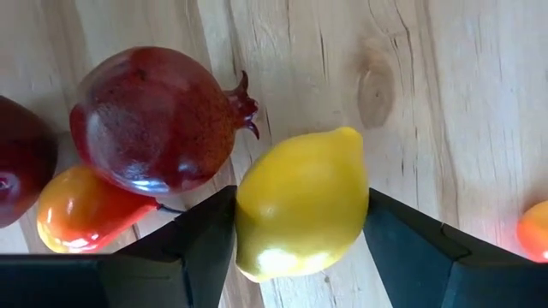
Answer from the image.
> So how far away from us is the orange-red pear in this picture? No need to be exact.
about 86 millimeters
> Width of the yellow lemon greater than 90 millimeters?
no
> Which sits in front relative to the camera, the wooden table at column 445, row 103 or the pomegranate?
the pomegranate
